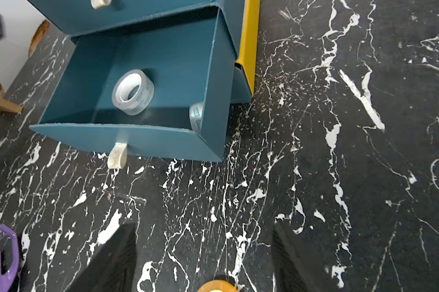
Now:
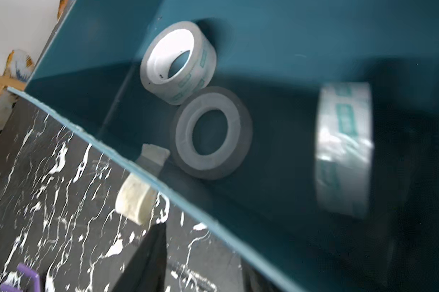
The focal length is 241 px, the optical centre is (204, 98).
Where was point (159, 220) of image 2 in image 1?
[112, 175]
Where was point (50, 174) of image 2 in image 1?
[24, 166]
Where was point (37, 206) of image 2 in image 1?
[12, 191]
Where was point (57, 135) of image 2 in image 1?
[31, 138]
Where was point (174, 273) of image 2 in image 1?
[121, 201]
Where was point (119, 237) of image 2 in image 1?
[84, 192]
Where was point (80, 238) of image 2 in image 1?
[52, 201]
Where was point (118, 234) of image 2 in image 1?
[83, 190]
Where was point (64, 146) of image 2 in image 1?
[38, 145]
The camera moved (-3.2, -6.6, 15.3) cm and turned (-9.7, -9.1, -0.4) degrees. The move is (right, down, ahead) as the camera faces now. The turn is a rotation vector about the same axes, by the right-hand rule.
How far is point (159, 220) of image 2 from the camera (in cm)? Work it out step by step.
In image 1: (112, 175)
Lens distortion: small, but non-square pixels can throw off triangulation
Depth ~ 22.5 cm
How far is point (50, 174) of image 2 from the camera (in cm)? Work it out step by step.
In image 1: (24, 166)
Lens distortion: small, but non-square pixels can throw off triangulation
Depth ~ 33.9 cm
